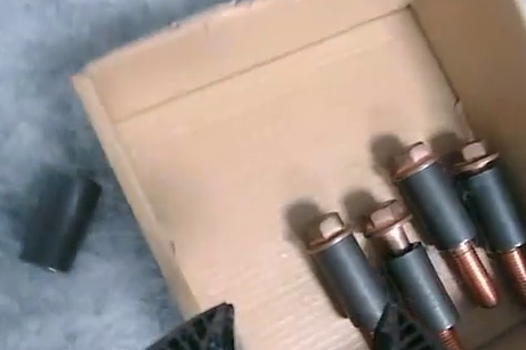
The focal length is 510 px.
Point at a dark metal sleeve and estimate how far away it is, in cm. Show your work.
Pixel: (435, 205)
Endpoints: (418, 171), (456, 246)
Span in pixels = sqrt((456 - 418)**2 + (246 - 171)**2) = 84 px
Actual span ~ 3.4 cm
Distance = focal length * actual span / span in pixels = 510 * 3.4 / 84 = 20.6 cm
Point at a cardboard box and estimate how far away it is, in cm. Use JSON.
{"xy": [257, 114], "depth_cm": 21.3}
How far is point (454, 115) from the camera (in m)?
0.23
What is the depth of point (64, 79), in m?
0.20
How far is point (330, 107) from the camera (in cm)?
22.0
